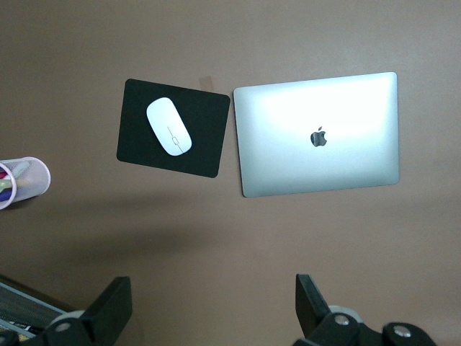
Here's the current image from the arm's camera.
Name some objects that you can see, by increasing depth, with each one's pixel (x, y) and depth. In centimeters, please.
- white computer mouse: [163, 116], 52.1 cm
- white pen holder: [26, 177], 52.2 cm
- silver laptop: [339, 132], 52.7 cm
- black mouse pad: [204, 114], 53.7 cm

